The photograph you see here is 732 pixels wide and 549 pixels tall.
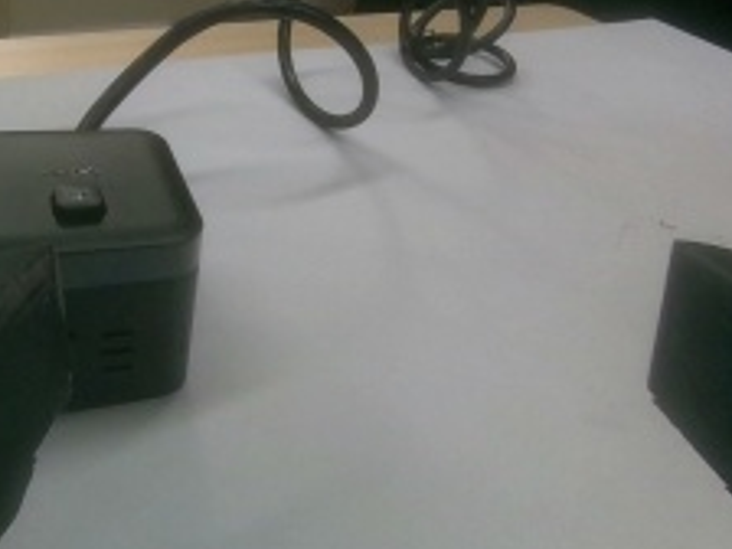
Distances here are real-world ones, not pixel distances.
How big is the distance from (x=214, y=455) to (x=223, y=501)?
0.57 inches

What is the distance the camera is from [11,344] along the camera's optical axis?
0.074m

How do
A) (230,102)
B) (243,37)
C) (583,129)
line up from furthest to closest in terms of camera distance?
(243,37)
(583,129)
(230,102)

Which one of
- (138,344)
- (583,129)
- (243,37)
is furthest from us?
(243,37)

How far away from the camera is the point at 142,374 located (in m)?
0.193

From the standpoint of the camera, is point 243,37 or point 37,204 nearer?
point 37,204

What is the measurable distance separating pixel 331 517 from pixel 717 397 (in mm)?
123

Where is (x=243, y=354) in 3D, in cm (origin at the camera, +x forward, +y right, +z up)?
(22.6, -4.0, -2.5)

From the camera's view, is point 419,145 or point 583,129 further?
point 583,129

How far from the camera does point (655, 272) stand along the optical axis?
318 mm

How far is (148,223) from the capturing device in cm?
17.1

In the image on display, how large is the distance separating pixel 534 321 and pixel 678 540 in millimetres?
88

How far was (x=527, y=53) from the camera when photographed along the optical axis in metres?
0.515

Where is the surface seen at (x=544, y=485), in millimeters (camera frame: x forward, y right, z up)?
(214, 50, -60)

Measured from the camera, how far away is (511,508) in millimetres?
205

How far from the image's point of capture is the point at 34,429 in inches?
3.13

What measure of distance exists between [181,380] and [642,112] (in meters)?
0.373

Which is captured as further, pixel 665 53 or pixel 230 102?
pixel 665 53

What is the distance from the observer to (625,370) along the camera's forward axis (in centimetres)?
26.3

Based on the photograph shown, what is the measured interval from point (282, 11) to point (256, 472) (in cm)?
16.9

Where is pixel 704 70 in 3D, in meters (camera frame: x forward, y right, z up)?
(0.563, 0.257, 0.157)

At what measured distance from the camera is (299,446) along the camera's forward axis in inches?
8.02

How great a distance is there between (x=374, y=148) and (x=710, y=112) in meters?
0.268
